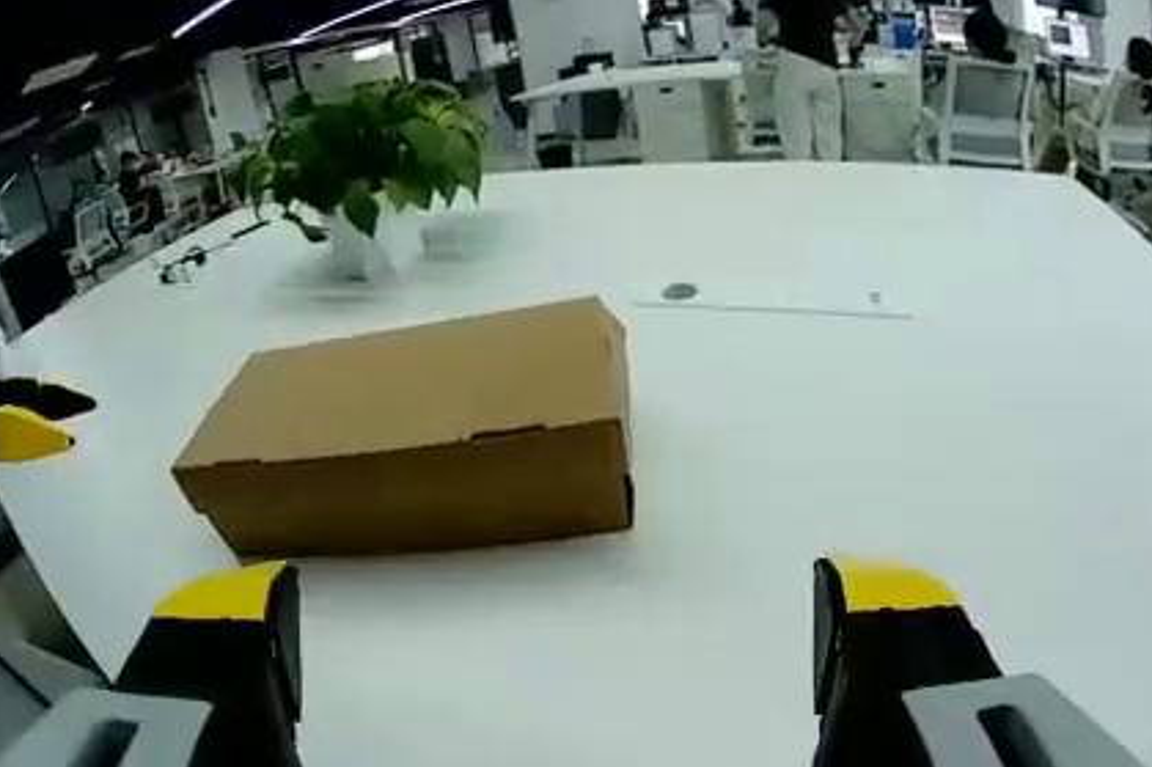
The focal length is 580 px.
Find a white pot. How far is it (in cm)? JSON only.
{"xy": [364, 257], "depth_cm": 81.2}
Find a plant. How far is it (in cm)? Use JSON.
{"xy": [400, 141], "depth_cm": 73.3}
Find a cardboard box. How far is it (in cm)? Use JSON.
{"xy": [468, 430], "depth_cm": 30.7}
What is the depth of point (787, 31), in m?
2.286
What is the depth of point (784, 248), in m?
0.667
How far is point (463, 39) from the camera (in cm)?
563.0
